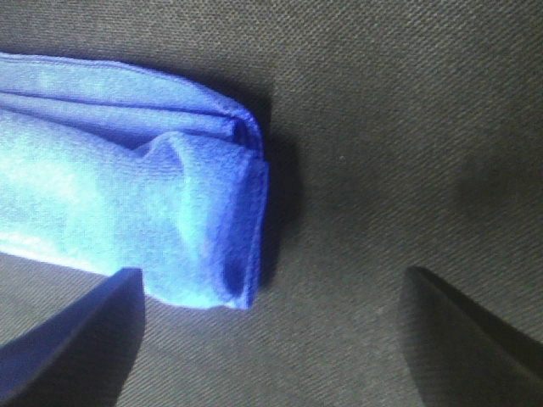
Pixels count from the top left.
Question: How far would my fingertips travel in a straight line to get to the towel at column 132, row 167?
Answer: about 8.2cm

